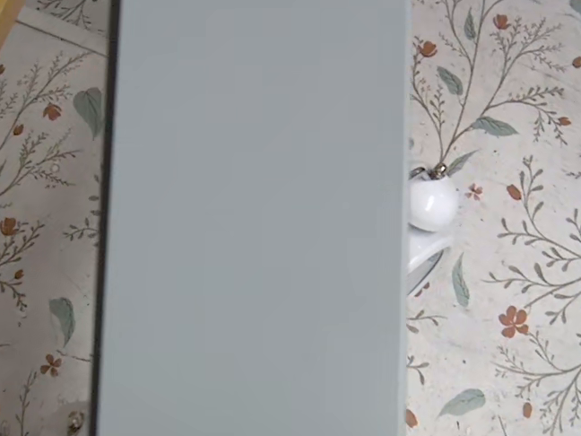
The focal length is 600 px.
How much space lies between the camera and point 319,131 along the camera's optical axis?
74 millimetres

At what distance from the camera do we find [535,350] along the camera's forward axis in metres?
0.363

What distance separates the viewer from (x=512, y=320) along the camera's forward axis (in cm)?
36.8

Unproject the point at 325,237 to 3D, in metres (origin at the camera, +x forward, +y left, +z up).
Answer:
(0.072, -0.004, -0.002)

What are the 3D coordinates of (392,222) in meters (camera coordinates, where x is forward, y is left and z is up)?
(0.073, -0.012, -0.001)

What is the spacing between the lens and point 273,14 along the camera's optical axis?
0.077 meters

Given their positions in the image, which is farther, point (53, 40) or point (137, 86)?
point (53, 40)

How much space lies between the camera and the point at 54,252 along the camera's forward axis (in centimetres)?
35.7

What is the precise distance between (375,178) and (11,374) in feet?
1.063

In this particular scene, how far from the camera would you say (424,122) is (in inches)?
16.02

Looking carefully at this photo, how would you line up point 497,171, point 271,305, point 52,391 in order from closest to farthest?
1. point 271,305
2. point 52,391
3. point 497,171

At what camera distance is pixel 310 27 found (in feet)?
0.252

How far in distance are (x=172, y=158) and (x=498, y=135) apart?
1.206 feet

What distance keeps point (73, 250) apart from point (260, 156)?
0.314m

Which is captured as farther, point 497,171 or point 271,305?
point 497,171

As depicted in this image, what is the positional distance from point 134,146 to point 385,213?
31 mm

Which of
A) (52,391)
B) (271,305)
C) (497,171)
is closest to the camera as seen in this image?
(271,305)

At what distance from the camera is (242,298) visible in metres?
0.070

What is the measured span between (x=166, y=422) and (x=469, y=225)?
1.120ft

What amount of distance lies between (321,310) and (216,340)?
0.50 inches

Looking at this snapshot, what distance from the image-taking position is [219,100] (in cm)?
7.5

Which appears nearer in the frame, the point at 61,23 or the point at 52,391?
the point at 52,391

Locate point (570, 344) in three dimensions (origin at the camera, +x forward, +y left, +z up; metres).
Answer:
(0.366, -0.166, -0.073)
